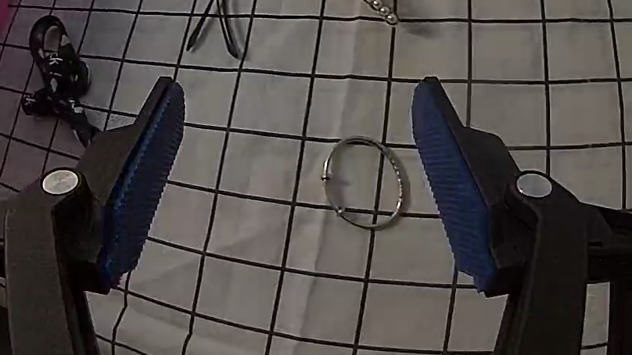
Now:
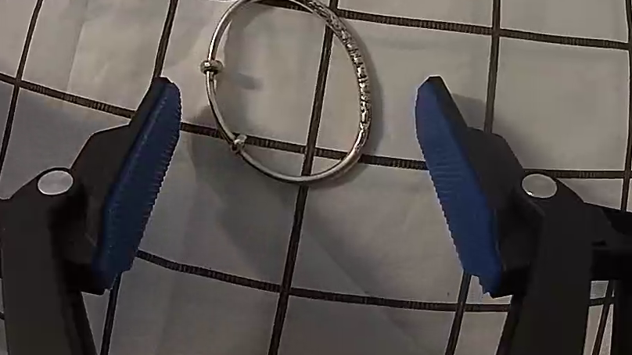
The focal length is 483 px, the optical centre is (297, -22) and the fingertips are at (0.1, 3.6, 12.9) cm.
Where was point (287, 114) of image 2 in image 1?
[363, 197]
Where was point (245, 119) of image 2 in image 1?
[343, 200]
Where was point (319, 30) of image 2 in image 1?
[377, 155]
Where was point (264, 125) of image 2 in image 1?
[353, 202]
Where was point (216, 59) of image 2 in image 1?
[327, 173]
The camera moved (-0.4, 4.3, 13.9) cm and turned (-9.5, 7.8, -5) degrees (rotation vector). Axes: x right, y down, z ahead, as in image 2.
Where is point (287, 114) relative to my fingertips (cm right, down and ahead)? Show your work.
In image 1: (363, 197)
Lens distortion: too large to triangulate
Depth by eye: about 12.6 cm
Right of the camera: about -0.2 cm
Down from the camera: about 3.7 cm
Offset = (right, down, depth) - fingertips = (-0.2, 3.7, 12.6) - (0.1, 3.6, 12.9) = (-0.3, 0.1, -0.3) cm
Is that point where the fingertips would close? yes
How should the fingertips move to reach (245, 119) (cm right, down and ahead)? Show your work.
In image 1: (343, 200)
Lens distortion: too large to triangulate
Depth by eye: about 12.7 cm
Right of the camera = (x - centre x) * depth / focal length = (245 - 297) * 12.7 / 483 = -1.4 cm
Down from the camera = (y - centre y) * depth / focal length = (119 - (-22)) * 12.7 / 483 = 3.7 cm
Offset = (right, down, depth) - fingertips = (-1.4, 3.7, 12.7) - (0.1, 3.6, 12.9) = (-1.5, 0.1, -0.2) cm
Is that point where the fingertips would close? yes
